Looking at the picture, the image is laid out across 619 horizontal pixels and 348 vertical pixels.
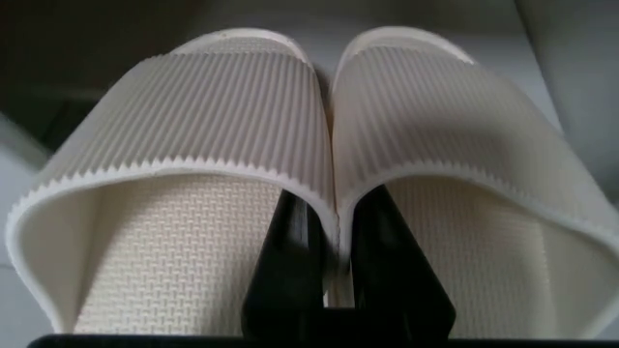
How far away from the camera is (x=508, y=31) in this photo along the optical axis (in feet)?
0.844

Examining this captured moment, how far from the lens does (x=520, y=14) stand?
25.6 centimetres

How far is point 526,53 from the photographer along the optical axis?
0.246 metres

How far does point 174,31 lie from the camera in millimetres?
246
